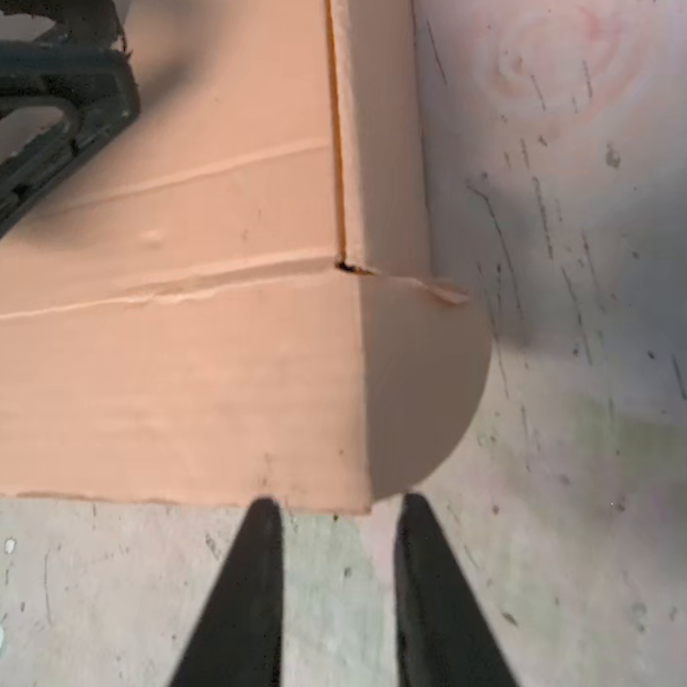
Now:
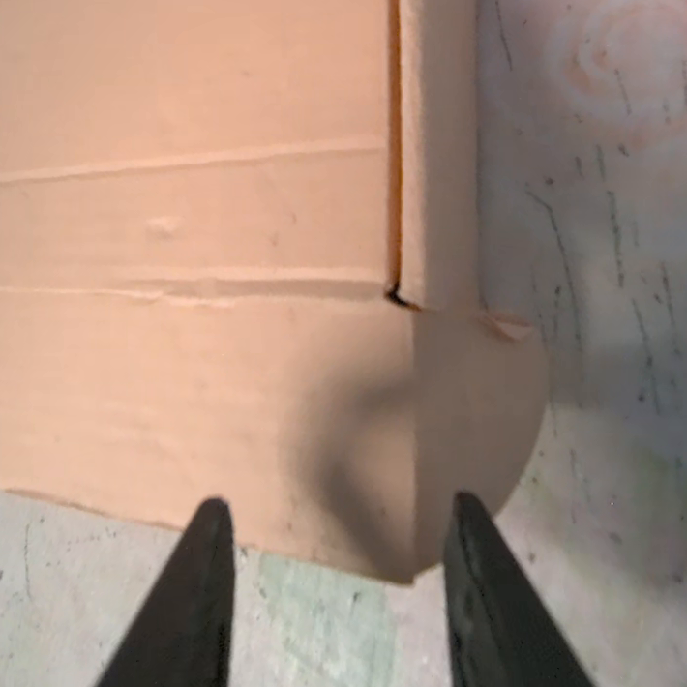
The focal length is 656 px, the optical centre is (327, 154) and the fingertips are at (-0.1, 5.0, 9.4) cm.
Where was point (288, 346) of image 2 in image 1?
[259, 322]
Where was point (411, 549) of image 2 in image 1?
[367, 481]
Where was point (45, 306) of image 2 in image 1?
[52, 323]
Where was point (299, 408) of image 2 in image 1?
[269, 375]
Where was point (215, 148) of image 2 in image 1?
[192, 166]
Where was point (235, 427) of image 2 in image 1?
[217, 401]
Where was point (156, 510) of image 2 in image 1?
[151, 488]
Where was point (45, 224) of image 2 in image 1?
[52, 251]
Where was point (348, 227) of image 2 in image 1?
[303, 214]
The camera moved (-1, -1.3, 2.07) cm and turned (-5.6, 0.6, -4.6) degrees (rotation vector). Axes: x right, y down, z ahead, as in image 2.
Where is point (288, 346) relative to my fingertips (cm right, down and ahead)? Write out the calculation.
Same point in image 1: (259, 322)
Lens distortion: small
Without the rotation = (259, 322) rotated by (5.6, -0.6, 4.6) degrees = (243, 249)
Shift in y = 249 - 346 = -97 px
Pixels from centre = 249 - 154 = 95 px
Depth = (focal length · move down - pixels from centre · move ahead) / shift = (656 · (-1.3) - 95 · 2.07) / (-97) = (-852.8 - 196.65) / (-97) = -1049.45 / (-97) = 10.8 cm
Right of the camera ≈ -0.6 cm
Down from the camera ≈ 3.0 cm
From the fingertips = (right, down, depth) - fingertips = (-0.6, 3.0, 10.8) - (-0.1, 5.0, 9.4) = (-0.5, -2.0, 1.4) cm
Between the fingers? no
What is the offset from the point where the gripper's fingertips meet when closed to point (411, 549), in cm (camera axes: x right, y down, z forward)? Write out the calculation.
Same point in image 1: (367, 481)
Lens distortion: small
Without the rotation = (367, 481) rotated by (5.6, -0.6, 4.6) degrees = (336, 406)
Shift in y = 406 - 549 = -143 px
Pixels from centre = 406 - 154 = 252 px
Depth = (focal length · move down - pixels from centre · move ahead) / shift = (656 · (-1.3) - 252 · 2.07) / (-143) = (-852.8 - 521.64) / (-143) = -1374.44 / (-143) = 9.6 cm
Right of the camera ≈ 1.2 cm
Down from the camera ≈ 5.4 cm
From the fingertips = (right, down, depth) - fingertips = (1.2, 5.4, 9.6) - (-0.1, 5.0, 9.4) = (1.3, 0.4, 0.2) cm
Between the fingers? yes
